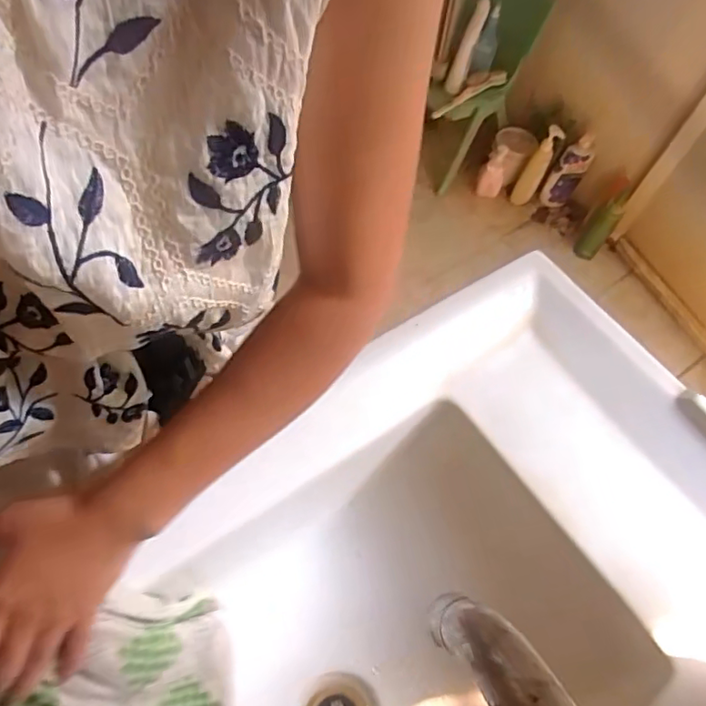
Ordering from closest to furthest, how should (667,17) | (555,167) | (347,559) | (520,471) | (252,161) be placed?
(252,161)
(520,471)
(347,559)
(667,17)
(555,167)

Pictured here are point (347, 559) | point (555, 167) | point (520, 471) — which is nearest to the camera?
point (520, 471)

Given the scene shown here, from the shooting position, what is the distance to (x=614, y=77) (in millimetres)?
1444

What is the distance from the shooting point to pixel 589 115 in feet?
4.98

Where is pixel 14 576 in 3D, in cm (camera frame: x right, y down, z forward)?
(-19.6, 12.9, 33.3)

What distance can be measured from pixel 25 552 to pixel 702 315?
69.40 inches

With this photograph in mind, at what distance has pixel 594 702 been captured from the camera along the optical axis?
443 millimetres

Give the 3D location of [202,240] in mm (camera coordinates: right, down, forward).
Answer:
(-64, -48, 246)

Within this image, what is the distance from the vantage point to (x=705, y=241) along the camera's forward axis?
1.64 meters

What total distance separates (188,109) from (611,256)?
1654 millimetres

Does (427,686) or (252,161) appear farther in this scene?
(427,686)

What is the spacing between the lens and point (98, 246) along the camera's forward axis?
0.22 m

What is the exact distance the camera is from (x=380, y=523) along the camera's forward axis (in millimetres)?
559

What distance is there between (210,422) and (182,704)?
0.904ft

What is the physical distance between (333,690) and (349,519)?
14.9 cm

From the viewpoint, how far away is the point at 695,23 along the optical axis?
125.1 cm

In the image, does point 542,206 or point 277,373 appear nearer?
point 277,373

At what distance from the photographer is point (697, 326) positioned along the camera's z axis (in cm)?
153.4

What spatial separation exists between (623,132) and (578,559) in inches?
51.82

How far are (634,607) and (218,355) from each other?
387mm

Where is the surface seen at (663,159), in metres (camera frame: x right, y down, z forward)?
(0.739, -0.460, 1.371)

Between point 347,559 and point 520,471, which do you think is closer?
point 520,471

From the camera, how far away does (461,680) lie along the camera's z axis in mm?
504
